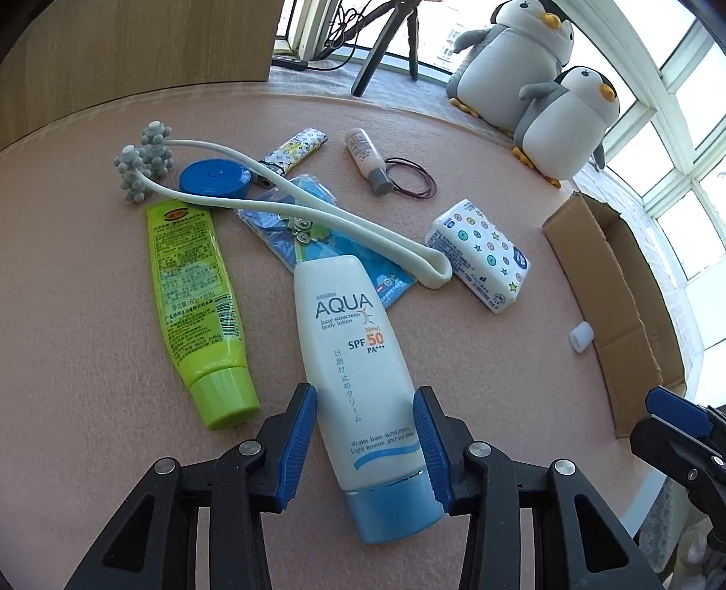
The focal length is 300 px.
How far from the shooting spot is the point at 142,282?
0.446ft

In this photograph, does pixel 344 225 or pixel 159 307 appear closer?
pixel 159 307

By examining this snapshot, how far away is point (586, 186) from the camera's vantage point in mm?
492

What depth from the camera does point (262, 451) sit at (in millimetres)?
72

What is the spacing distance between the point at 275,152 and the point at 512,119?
407 millimetres

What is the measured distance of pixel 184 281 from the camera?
0.135 meters

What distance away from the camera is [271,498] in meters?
0.059

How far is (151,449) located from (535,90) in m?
0.547

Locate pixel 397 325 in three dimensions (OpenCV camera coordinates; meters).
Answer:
(0.020, 0.018, 0.172)

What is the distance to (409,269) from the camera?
0.186 m

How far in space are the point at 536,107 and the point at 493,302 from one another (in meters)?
0.354

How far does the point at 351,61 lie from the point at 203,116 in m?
0.302

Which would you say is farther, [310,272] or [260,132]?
[260,132]

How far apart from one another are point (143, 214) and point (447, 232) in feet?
0.680

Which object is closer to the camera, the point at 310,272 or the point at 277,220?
the point at 310,272

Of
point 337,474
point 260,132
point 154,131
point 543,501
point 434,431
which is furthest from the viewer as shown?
point 260,132

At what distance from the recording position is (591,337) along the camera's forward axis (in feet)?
0.709

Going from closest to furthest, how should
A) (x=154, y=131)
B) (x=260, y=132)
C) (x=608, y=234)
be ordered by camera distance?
(x=154, y=131) → (x=260, y=132) → (x=608, y=234)

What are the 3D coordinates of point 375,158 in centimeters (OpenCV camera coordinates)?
(1.0, -10.9, 21.8)

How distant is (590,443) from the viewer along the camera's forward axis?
0.575 feet

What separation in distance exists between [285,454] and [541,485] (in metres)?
0.075

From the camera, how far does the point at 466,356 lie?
17.7cm

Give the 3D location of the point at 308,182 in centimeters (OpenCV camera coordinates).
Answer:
(-3.8, -7.9, 19.5)
